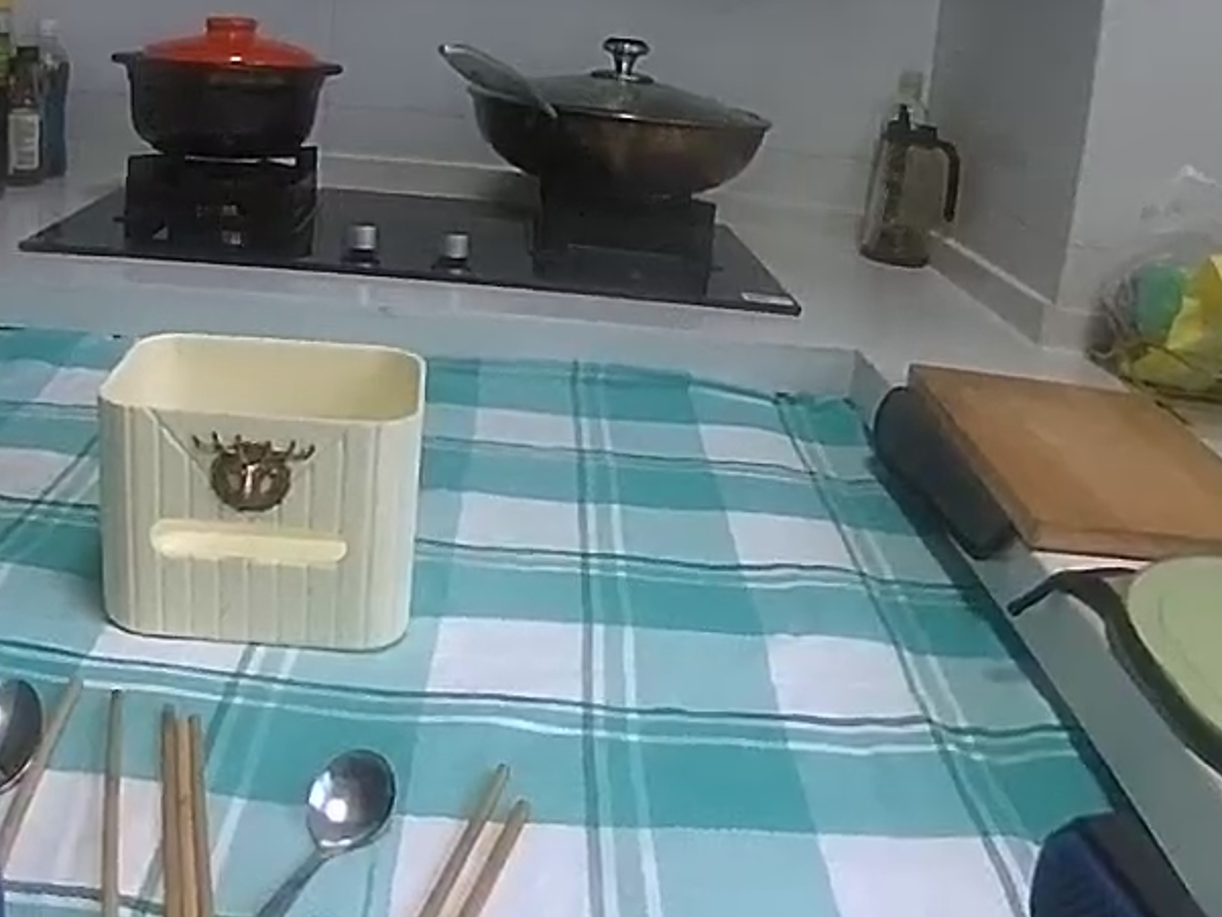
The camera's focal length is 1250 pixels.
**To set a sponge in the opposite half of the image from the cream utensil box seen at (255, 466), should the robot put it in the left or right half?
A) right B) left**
A

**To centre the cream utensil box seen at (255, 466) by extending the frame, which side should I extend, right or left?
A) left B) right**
A

